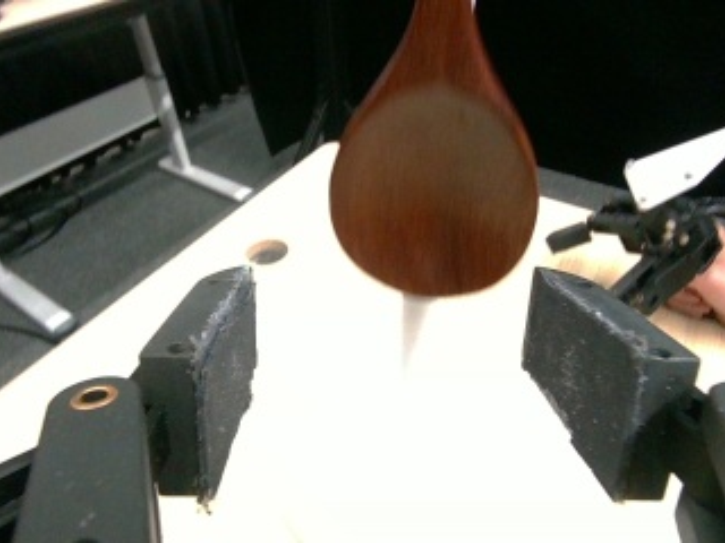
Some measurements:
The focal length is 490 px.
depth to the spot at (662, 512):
34 centimetres.
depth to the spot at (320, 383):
41 centimetres.
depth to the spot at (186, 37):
221 centimetres.
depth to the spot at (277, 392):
41 centimetres.
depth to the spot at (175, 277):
53 centimetres.
